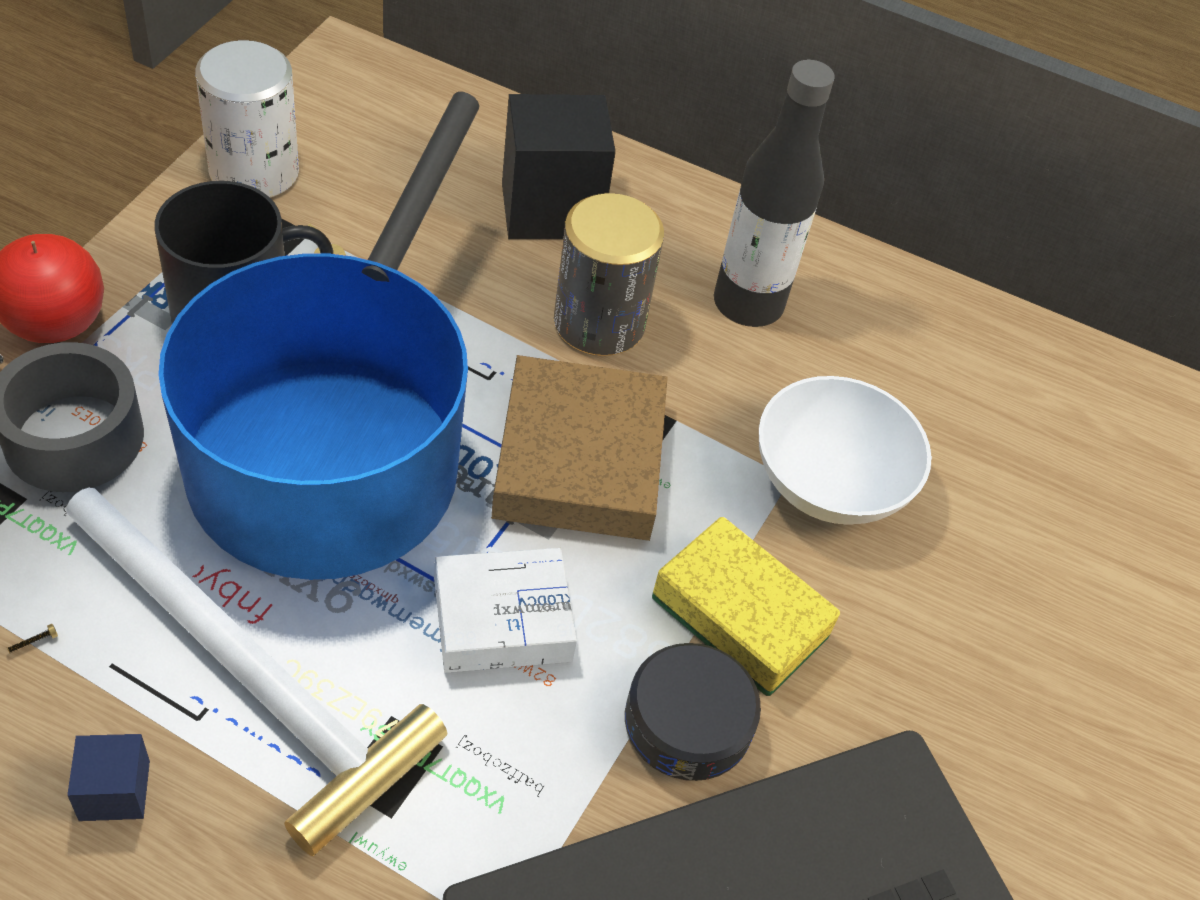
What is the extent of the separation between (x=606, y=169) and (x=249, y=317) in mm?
312

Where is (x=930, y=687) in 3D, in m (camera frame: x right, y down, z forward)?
(0.226, 0.162, 0.984)

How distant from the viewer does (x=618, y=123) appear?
4.726 ft

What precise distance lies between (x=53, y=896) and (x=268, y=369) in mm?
407

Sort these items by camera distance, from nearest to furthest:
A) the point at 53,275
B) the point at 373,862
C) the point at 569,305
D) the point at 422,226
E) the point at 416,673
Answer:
the point at 373,862 < the point at 416,673 < the point at 53,275 < the point at 569,305 < the point at 422,226

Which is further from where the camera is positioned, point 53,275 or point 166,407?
point 53,275

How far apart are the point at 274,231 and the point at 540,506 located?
0.293 metres

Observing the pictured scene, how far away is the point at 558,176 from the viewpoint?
1.149 metres

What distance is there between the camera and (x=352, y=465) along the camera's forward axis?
3.402 feet

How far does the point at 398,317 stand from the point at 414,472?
0.513ft

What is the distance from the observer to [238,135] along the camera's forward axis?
1134 mm

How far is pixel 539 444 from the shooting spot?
102.9 centimetres

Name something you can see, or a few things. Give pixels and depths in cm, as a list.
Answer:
- box (503,610): 94.9 cm
- bottle (776,205): 106.6 cm

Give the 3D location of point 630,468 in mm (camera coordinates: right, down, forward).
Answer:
(22, 13, 1026)

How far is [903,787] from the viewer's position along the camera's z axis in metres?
0.923

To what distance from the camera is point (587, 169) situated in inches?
45.16

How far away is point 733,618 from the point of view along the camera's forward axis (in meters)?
0.959

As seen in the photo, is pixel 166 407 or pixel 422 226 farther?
pixel 422 226
